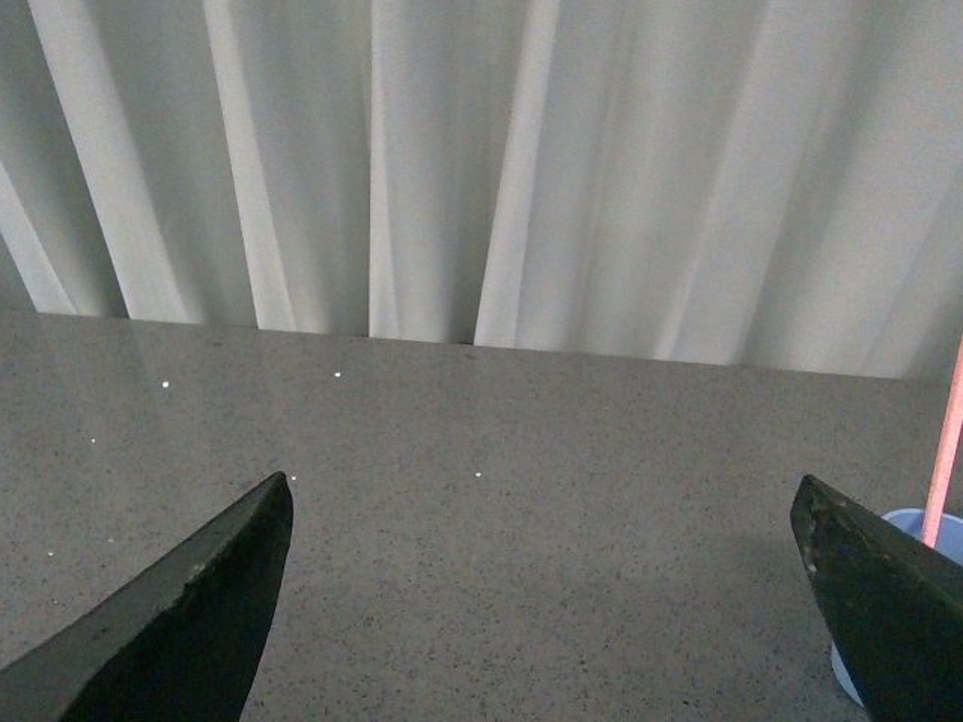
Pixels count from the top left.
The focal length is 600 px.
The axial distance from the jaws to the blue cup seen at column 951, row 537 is 158 millimeters.
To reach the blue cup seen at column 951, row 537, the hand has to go right.
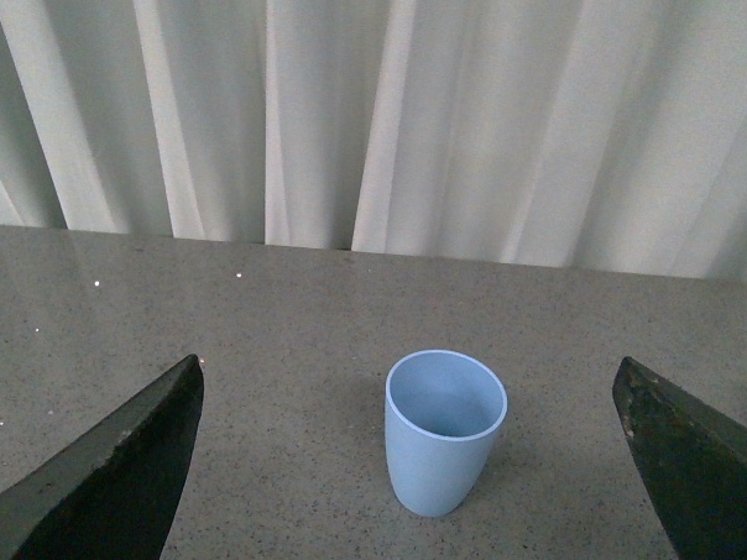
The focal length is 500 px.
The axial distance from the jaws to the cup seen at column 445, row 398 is 196 millimeters.
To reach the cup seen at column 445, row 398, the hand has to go right.
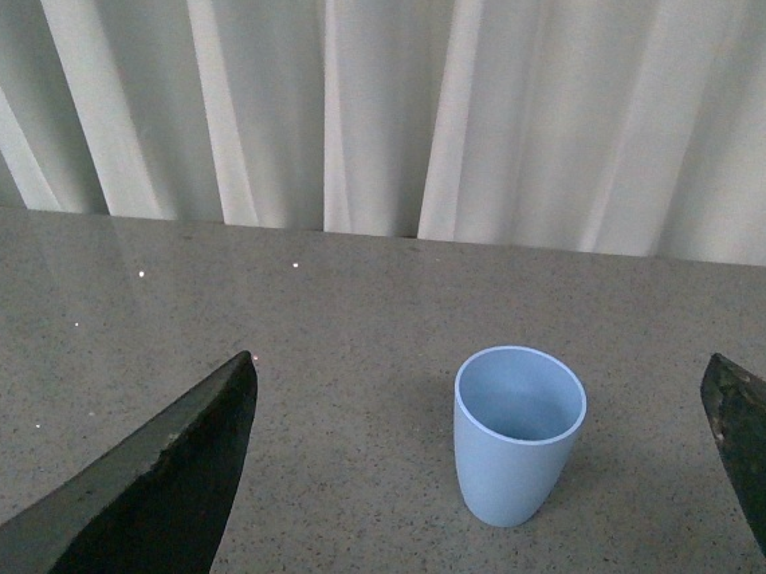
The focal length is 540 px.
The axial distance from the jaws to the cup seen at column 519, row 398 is 196 millimeters.
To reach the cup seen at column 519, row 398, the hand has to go right.
